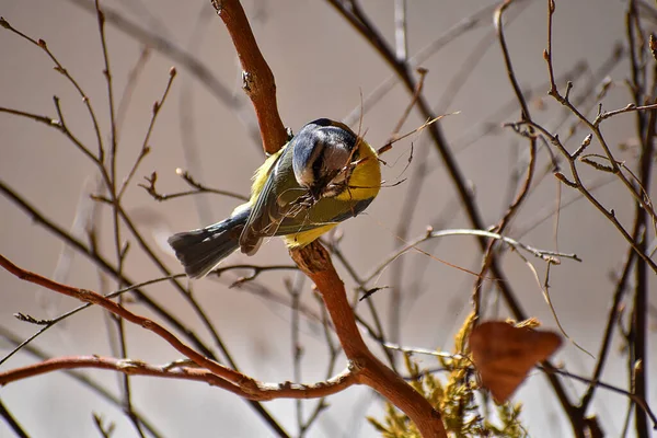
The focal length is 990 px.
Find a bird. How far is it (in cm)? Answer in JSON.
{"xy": [291, 197], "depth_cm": 52.5}
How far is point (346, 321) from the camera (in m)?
0.452
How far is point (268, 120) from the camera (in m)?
0.477
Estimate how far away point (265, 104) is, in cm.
46.9
